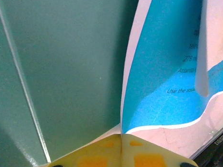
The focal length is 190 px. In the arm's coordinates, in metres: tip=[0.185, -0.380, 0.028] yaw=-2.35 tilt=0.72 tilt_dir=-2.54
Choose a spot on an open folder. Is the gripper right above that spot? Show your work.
Open folder: pixel (60, 45)
Spot straight below the gripper: (112, 134)
Gap right in the picture ≈ -0.018 m
Gap up in the picture ≈ 0.057 m
Picture right, in the arm's axes = (cos(yaw), sin(yaw)) = (cos(-2.35), sin(-2.35)) = (-0.703, -0.711)
Picture up, in the arm's axes = (-sin(yaw), cos(yaw)) = (0.711, -0.703)
Move = gap right × picture right + gap up × picture up = -0.018 × (-0.703, -0.711) + 0.057 × (0.711, -0.703) = (0.053, -0.027) m
New position = tip + move = (0.185, -0.380) + (0.053, -0.027) = (0.238, -0.407) m
Length of the move = √(0.053² + (-0.027)²) = 0.059 m
Lined up (within 0.02 m)? 0.059 ≥ 0.02, so no
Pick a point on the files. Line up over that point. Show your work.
Files: pixel (166, 55)
Spot straight below the gripper: (112, 134)
Gap right in the picture ≈ 0.033 m
Gap up in the picture ≈ 0.037 m
Picture right, in the arm's axes = (cos(yaw), sin(yaw)) = (cos(-2.35), sin(-2.35)) = (-0.703, -0.711)
Picture up, in the arm's axes = (-sin(yaw), cos(yaw)) = (0.711, -0.703)
Move = gap right × picture right + gap up × picture up = 0.033 × (-0.703, -0.711) + 0.037 × (0.711, -0.703) = (0.003, -0.049) m
New position = tip + move = (0.185, -0.380) + (0.003, -0.049) = (0.188, -0.429) m
Length of the move = √(0.003² + (-0.049)²) = 0.049 m
Lined up before the move (within 0.02 m)? 0.049 ≥ 0.02, so no
